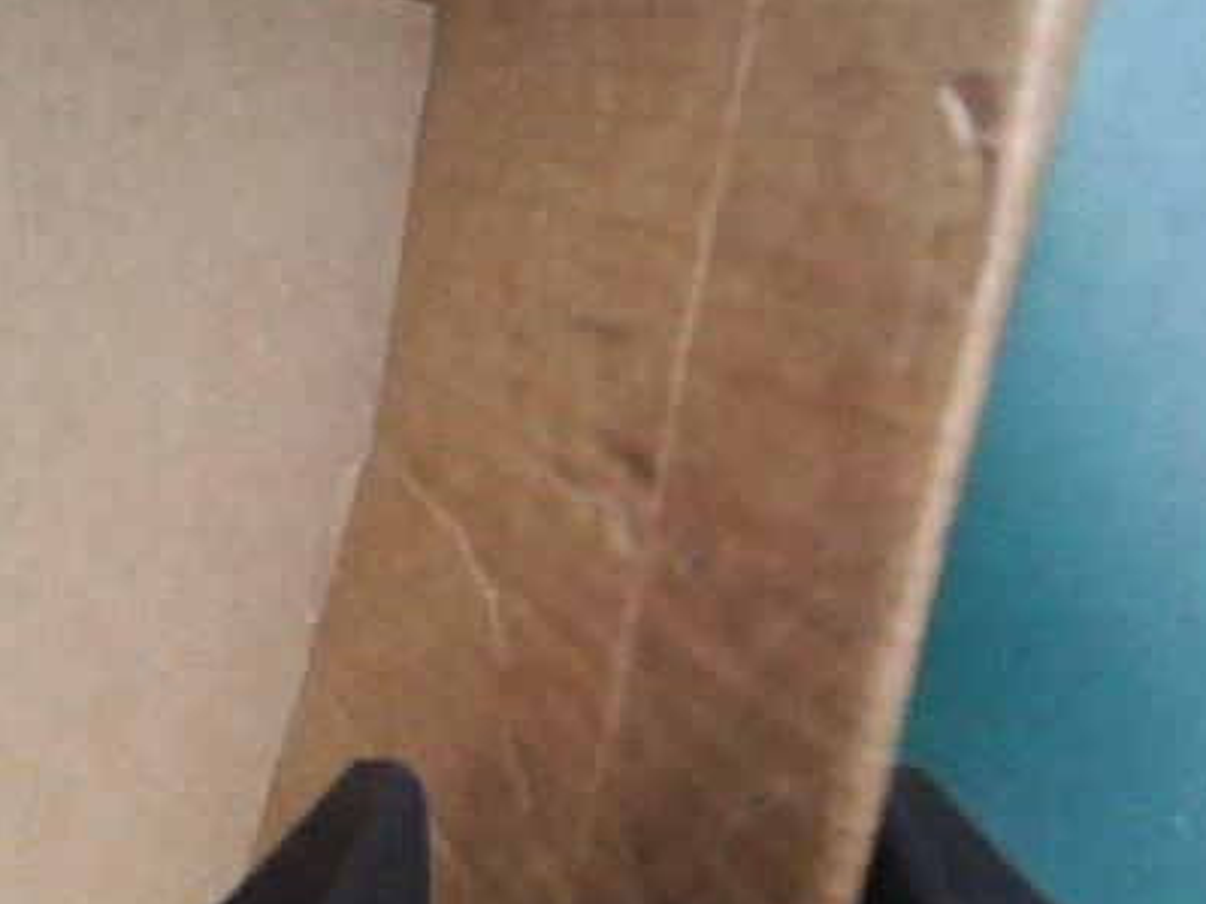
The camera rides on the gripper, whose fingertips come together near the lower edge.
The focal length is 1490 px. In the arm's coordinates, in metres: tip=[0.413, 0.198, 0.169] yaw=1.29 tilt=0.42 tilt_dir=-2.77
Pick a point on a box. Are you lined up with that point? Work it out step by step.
Box: at (219, 306)
Where the gripper would land: (633, 872)
Offset right in the image ≈ -0.084 m
Offset up in the image ≈ 0.053 m
Image right, in the arm's axes = (cos(yaw), sin(yaw)) = (cos(1.29), sin(1.29)) = (0.277, 0.961)
Image up, in the arm's axes = (-sin(yaw), cos(yaw)) = (-0.961, 0.277)
Move = offset right × image right + offset up × image up = -0.084 × (0.277, 0.961) + 0.053 × (-0.961, 0.277) = (-0.074, -0.066) m
New position = tip + move = (0.413, 0.198) + (-0.074, -0.066) = (0.339, 0.132) m
Length of the move = √((-0.074)² + (-0.066)²) = 0.099 m
Lined up (within 0.02 m)? 0.099 ≥ 0.02, so no
